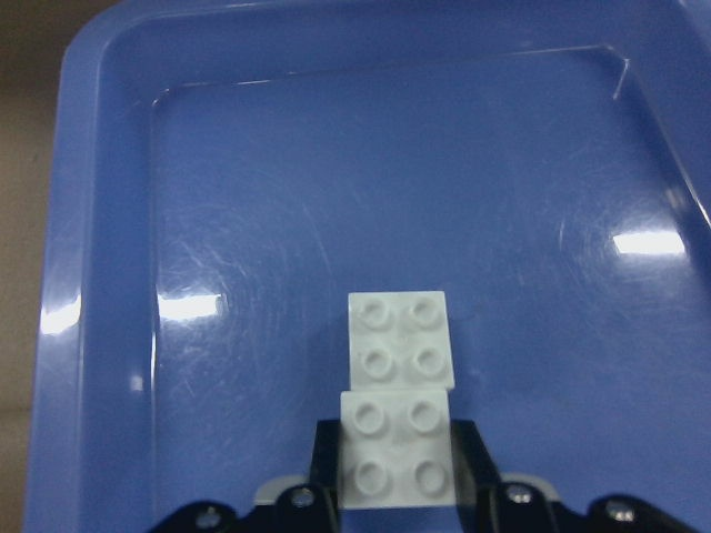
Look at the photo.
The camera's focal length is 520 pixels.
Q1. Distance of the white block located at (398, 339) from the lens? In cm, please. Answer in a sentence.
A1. From where the picture was taken, the white block located at (398, 339) is about 16.2 centimetres away.

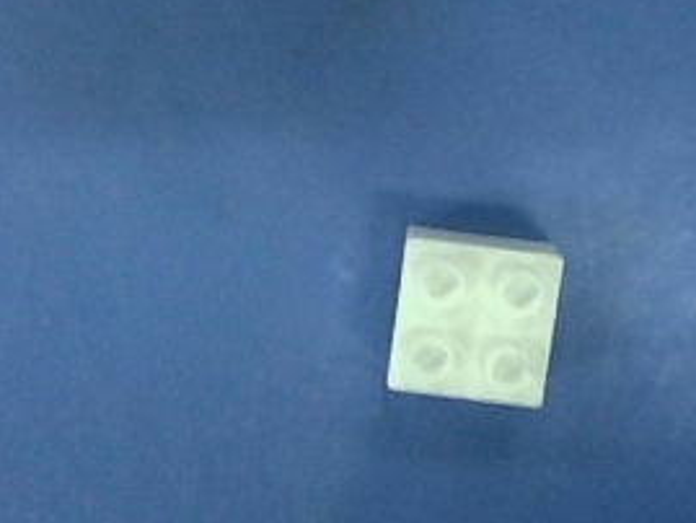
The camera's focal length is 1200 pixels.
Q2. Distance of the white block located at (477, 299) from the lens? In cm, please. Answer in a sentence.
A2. From where the picture was taken, the white block located at (477, 299) is about 24.9 centimetres away.

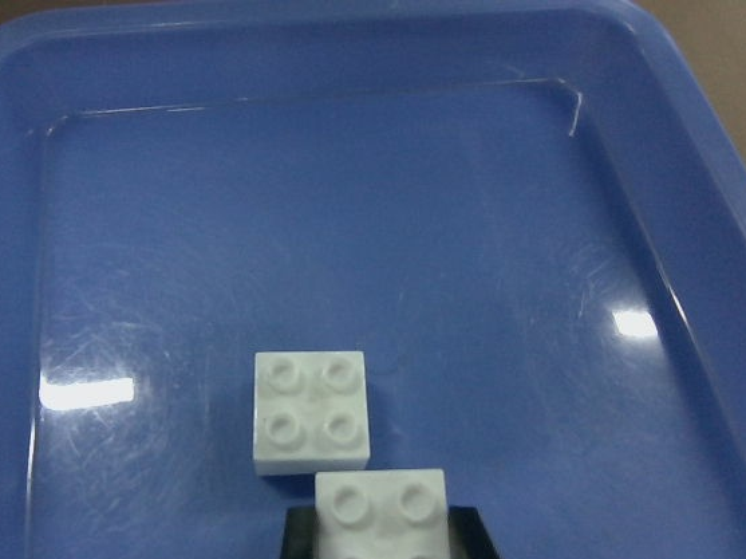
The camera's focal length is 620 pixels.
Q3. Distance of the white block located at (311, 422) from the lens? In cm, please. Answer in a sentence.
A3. From where the picture was taken, the white block located at (311, 422) is about 17.3 centimetres away.

